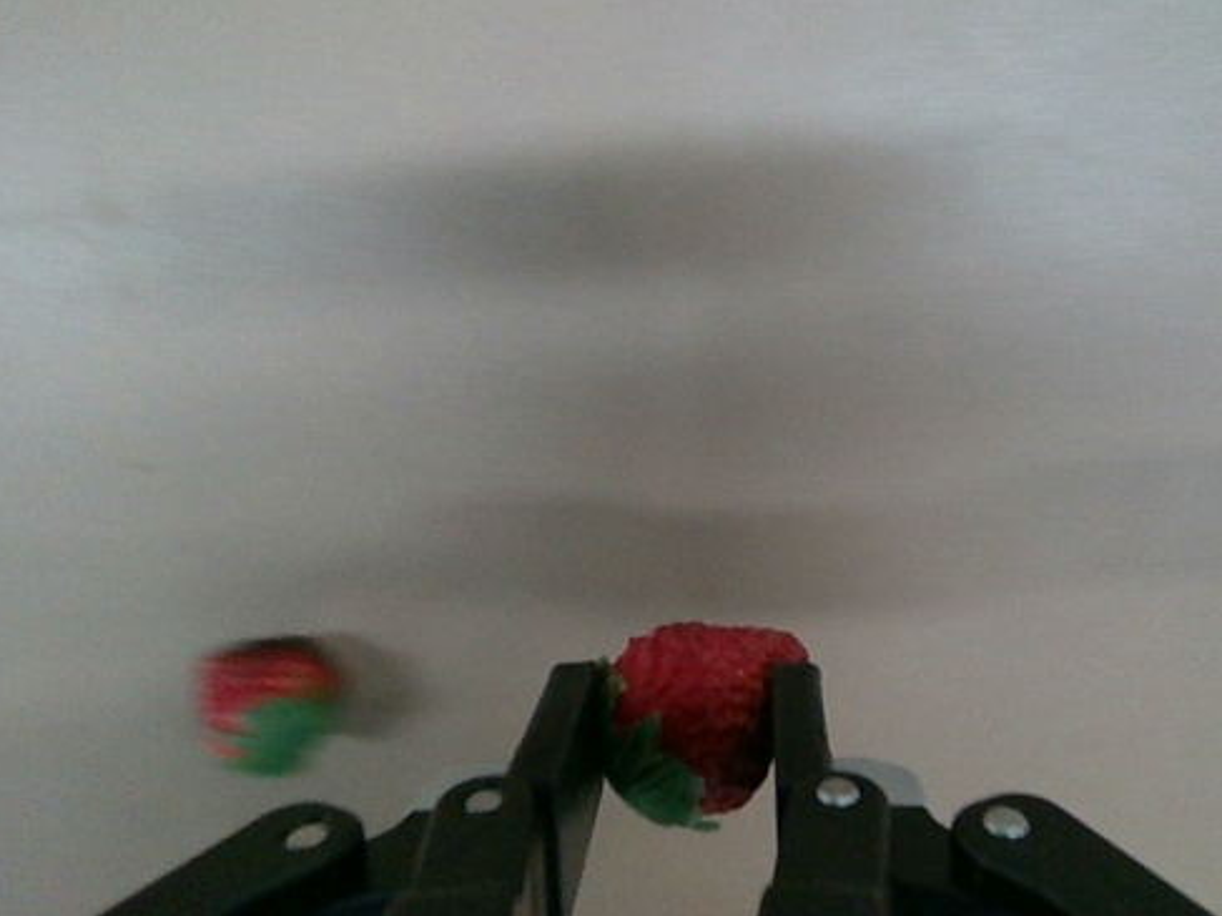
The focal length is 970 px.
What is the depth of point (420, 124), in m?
0.235
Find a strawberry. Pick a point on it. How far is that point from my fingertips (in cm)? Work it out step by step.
Where the fingertips would meet: pixel (685, 713), depth: about 16.4 cm
Strawberry: pixel (688, 683), depth: about 14.3 cm
Forward = object depth - fingertip depth = 14.3 - 16.4 = -2.1 cm
Right of the fingertips: about 0.2 cm
Down from the fingertips: about -1.2 cm
Total distance = sqrt(forward^2 + right^2 + down^2) = sqrt((-2.1)^2 + 0.2^2 + (-1.2)^2) = 2.4 cm
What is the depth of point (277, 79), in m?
0.236
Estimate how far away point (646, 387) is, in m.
0.243
